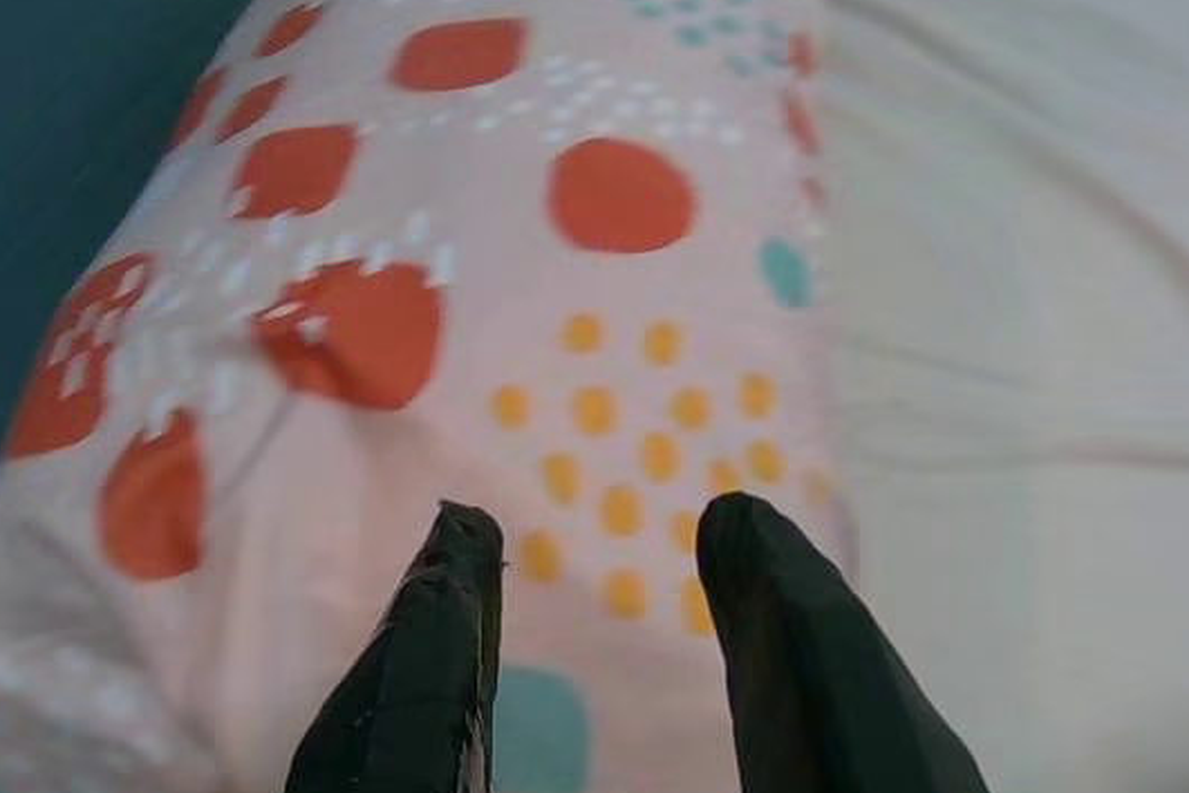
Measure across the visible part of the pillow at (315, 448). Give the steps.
Actual span ≈ 28.9 cm
Opposite edges: (5, 448), (829, 448)
Apparent span = 829 − 5 = 824 px
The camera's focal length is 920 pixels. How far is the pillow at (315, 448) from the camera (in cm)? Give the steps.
Depth = focal length × actual span / apparent span = 920 × 28.9 / 824 = 32.3 cm
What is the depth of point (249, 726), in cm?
28.1
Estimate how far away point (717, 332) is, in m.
0.30
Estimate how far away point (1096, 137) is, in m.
0.52
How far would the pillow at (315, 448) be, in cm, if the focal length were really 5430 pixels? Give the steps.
Depth = focal length × actual span / apparent span = 5430 × 28.9 / 824 = 190.4 cm
